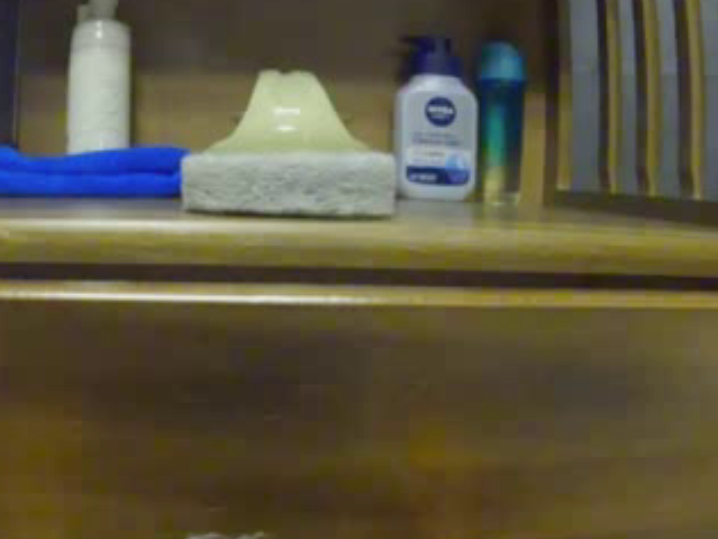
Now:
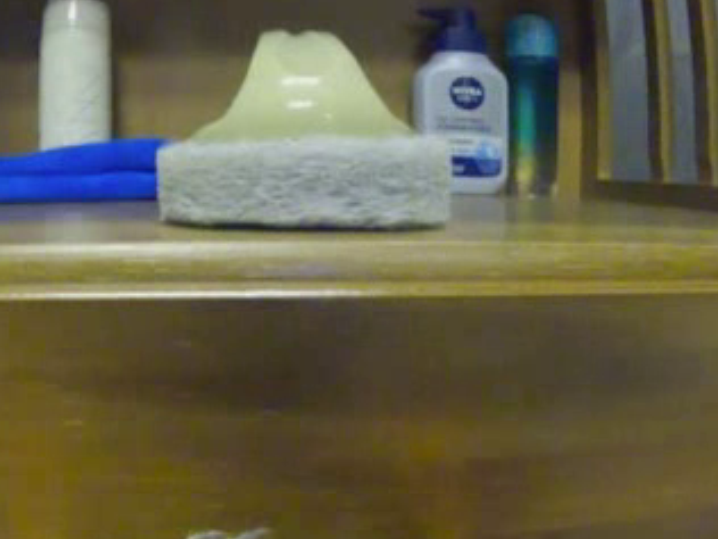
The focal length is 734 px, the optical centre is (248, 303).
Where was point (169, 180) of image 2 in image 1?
[190, 181]
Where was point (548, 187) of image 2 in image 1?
[512, 195]
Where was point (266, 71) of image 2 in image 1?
[263, 102]
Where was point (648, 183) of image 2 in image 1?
[598, 192]
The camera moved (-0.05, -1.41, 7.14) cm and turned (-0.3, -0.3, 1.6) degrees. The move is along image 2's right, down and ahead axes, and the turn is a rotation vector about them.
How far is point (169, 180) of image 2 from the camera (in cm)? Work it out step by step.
In image 1: (190, 181)
Lens distortion: too large to triangulate
Depth ≈ 17.3 cm
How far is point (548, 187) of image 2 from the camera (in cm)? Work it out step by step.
In image 1: (512, 195)
Lens distortion: too large to triangulate
Depth ≈ 47.6 cm
